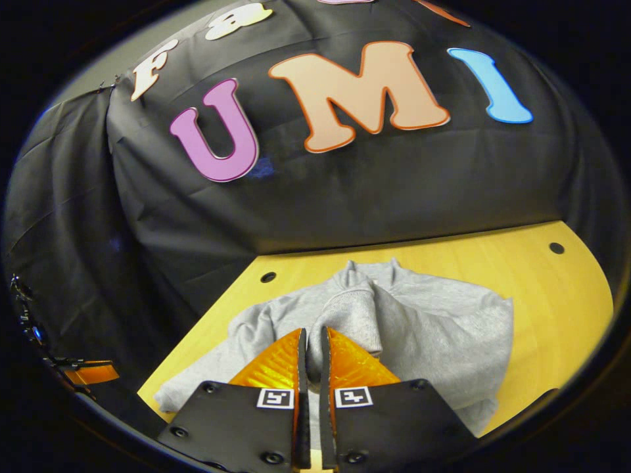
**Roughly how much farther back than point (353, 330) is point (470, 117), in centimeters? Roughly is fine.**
19

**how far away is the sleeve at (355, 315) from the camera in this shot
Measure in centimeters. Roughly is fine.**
15

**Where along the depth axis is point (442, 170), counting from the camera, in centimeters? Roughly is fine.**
42

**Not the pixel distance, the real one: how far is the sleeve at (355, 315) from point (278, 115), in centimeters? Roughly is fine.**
52

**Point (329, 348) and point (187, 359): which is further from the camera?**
point (187, 359)

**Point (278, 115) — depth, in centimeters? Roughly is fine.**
44

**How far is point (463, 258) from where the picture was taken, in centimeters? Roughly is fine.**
41

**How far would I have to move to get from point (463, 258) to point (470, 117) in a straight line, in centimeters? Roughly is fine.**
41

